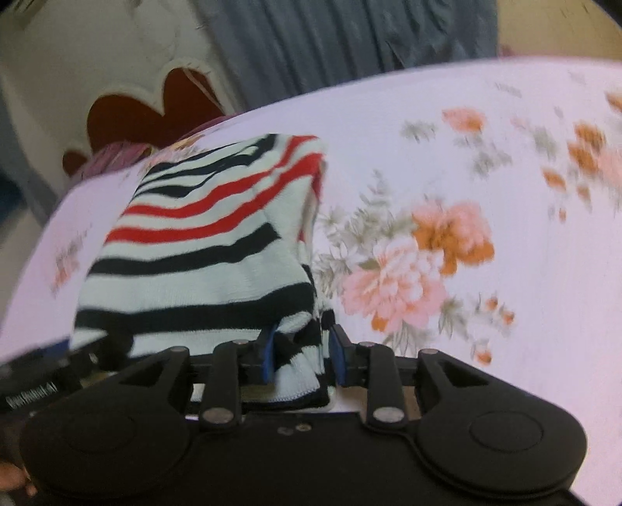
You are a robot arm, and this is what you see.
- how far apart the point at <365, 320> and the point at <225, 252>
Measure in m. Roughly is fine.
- 0.11 meters.
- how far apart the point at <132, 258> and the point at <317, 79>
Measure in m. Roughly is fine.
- 1.38 meters.
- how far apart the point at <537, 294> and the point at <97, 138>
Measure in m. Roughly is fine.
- 2.10 meters.
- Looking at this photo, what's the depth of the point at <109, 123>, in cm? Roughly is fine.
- 131 centimeters.
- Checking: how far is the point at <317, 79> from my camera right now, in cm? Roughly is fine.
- 123 centimeters.
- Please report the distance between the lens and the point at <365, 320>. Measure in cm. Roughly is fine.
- 16 centimeters.
